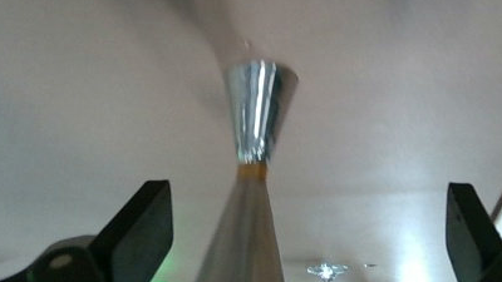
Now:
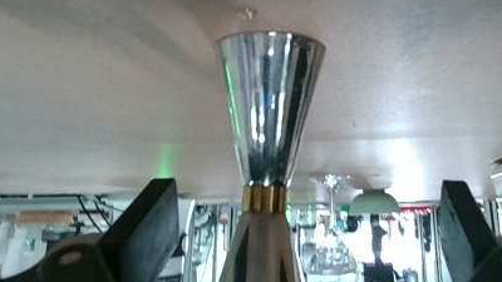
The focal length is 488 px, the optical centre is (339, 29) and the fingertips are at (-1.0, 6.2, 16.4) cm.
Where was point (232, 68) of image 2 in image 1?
[234, 87]
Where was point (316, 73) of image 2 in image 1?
[294, 95]
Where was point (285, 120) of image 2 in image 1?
[270, 122]
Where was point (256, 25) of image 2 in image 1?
[252, 56]
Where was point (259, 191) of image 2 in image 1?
[246, 169]
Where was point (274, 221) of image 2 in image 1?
[260, 186]
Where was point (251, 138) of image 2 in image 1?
[244, 133]
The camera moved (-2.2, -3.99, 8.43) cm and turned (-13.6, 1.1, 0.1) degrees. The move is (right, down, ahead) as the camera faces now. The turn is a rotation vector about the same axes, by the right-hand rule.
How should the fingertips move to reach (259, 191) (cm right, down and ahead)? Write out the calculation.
Match in image 1: (246, 169)
Lens distortion: small
With the camera's turn undone = (246, 169) rotated by (13.6, -1.1, -0.1) degrees = (240, 50)
Disparity in y = 50 - 191 = -141 px
Pixels from centre = 50 - 29 = 21 px
Depth = (focal length · move down - pixels from centre · move ahead) / disparity = (488 · (-3.99) - 21 · 8.43) / (-141) = (-1947.12 - 177.03) / (-141) = -2124.15 / (-141) = 15.1 cm
Right of the camera = (x - centre x) · depth / focal length = (259 - 339) · 15.1 / 488 = -2.5 cm
Down from the camera = (y - centre y) · depth / focal length = (191 - 29) · 15.1 / 488 = 5.0 cm
Offset = (right, down, depth) - fingertips = (-2.5, 5.0, 15.1) - (-1.0, 6.2, 16.4) = (-1.5, -1.2, -1.3) cm
Is that point where the fingertips would close? maybe
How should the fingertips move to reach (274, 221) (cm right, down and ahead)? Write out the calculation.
Match in image 1: (260, 186)
Lens distortion: small
With the camera's turn undone = (260, 186) rotated by (13.6, -1.1, -0.1) degrees = (254, 66)
Disparity in y = 66 - 221 = -155 px
Pixels from centre = 66 - 29 = 37 px
Depth = (focal length · move down - pixels from centre · move ahead) / disparity = (488 · (-3.99) - 37 · 8.43) / (-155) = (-1947.12 - 311.91) / (-155) = -2259.03 / (-155) = 14.6 cm
Right of the camera = (x - centre x) · depth / focal length = (274 - 339) · 14.6 / 488 = -1.9 cm
Down from the camera = (y - centre y) · depth / focal length = (221 - 29) · 14.6 / 488 = 5.7 cm
Offset = (right, down, depth) - fingertips = (-1.9, 5.7, 14.6) - (-1.0, 6.2, 16.4) = (-0.9, -0.5, -1.8) cm
Is that point where the fingertips would close? yes
